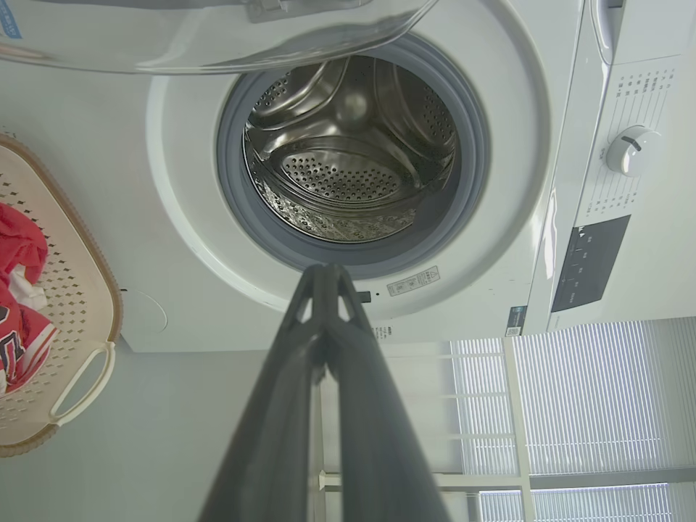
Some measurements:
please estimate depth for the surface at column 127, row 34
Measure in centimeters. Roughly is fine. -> 36 cm
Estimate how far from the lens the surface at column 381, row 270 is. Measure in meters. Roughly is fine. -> 0.55 m
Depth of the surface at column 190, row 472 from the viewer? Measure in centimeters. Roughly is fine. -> 87 cm
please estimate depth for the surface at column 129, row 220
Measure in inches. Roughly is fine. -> 19 in
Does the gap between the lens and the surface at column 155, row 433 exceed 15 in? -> Yes
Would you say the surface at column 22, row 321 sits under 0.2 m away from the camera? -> No
